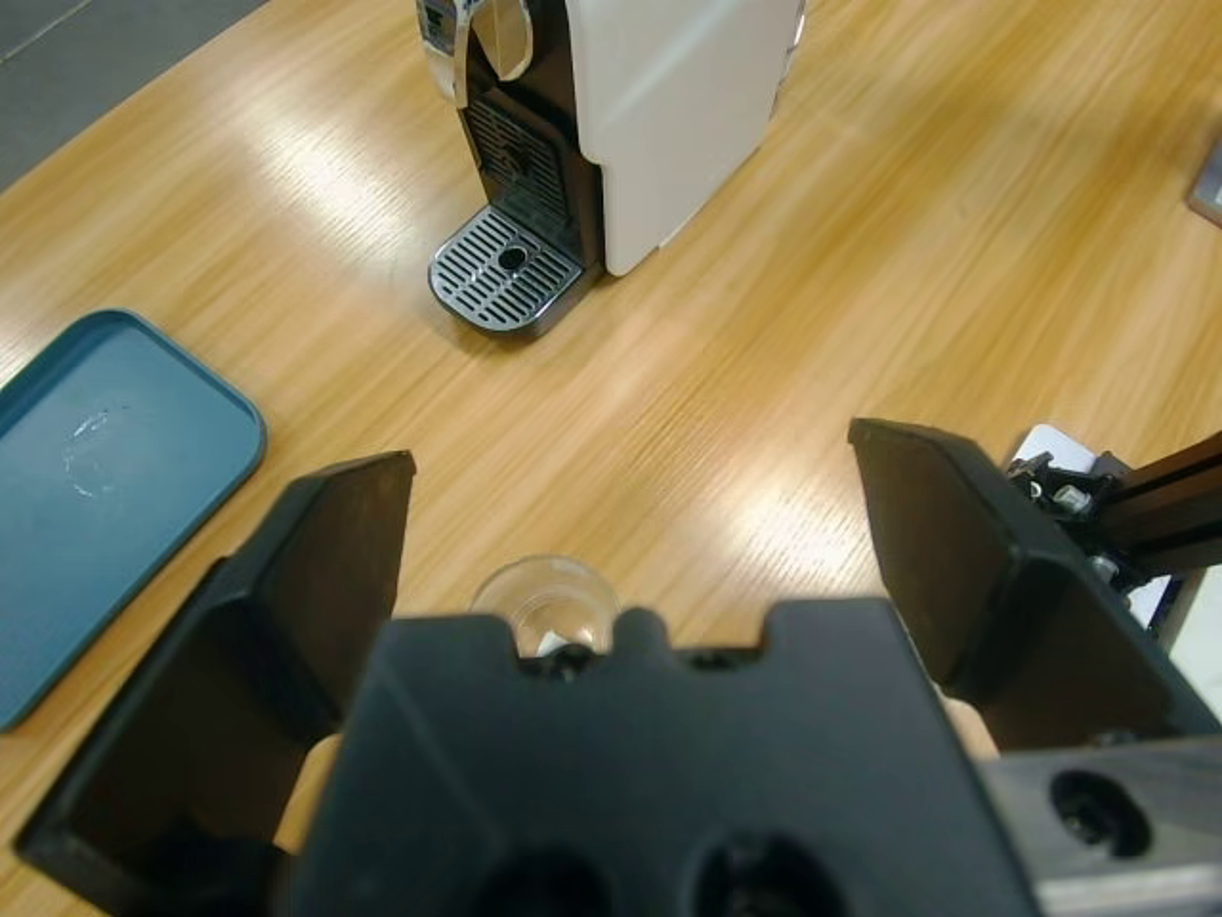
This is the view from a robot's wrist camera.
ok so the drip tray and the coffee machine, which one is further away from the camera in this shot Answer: drip tray
